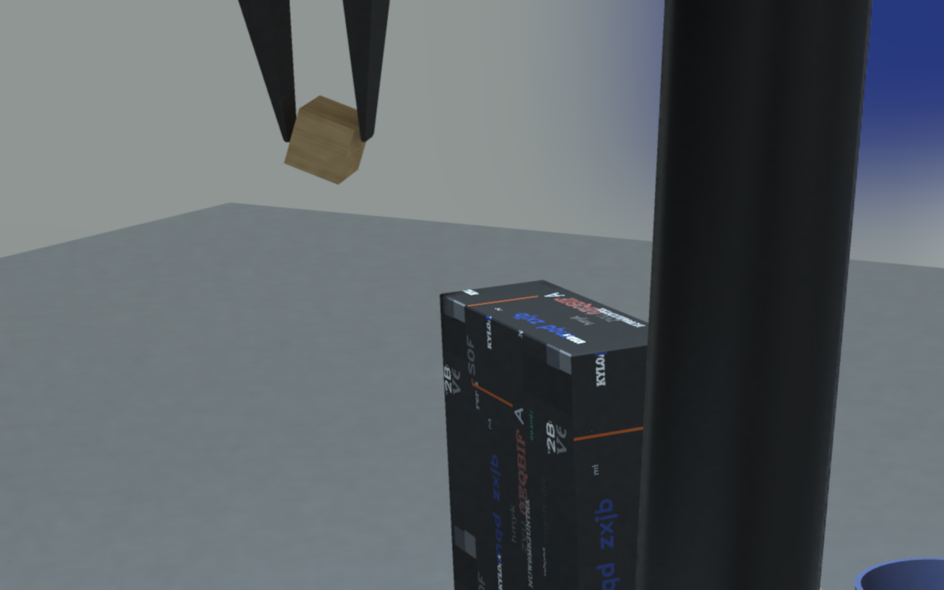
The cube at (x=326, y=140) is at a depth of 112 centimetres.
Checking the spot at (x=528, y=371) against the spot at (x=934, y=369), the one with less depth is the spot at (x=528, y=371).
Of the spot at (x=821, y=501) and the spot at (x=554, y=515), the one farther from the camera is the spot at (x=554, y=515).
